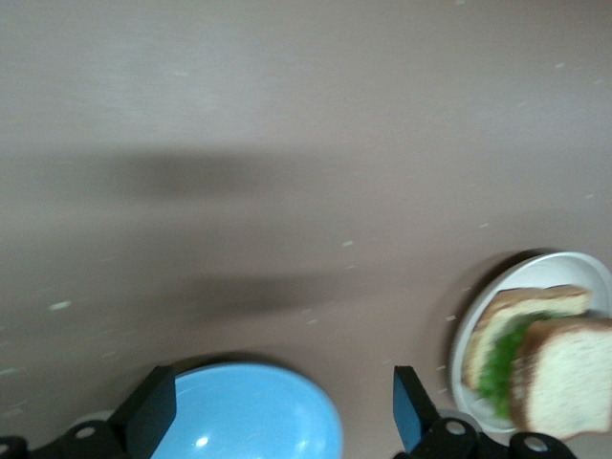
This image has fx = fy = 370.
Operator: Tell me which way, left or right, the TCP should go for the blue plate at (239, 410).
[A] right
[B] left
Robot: B
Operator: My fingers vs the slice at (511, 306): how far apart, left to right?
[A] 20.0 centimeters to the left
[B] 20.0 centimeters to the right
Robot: B
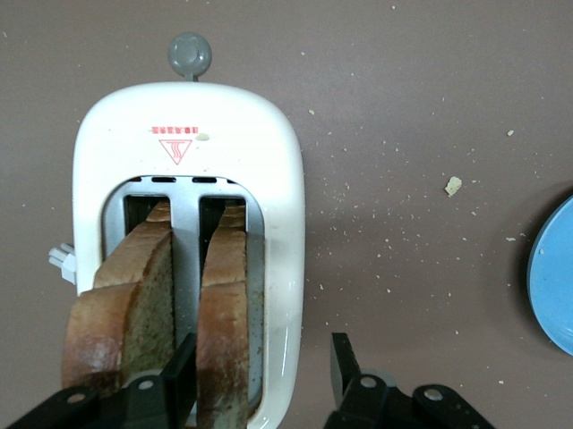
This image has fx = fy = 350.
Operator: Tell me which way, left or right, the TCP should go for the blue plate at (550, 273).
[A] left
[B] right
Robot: B
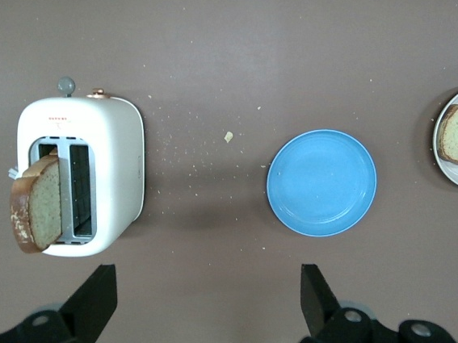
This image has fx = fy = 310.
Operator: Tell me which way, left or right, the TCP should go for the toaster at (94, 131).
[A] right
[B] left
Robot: B
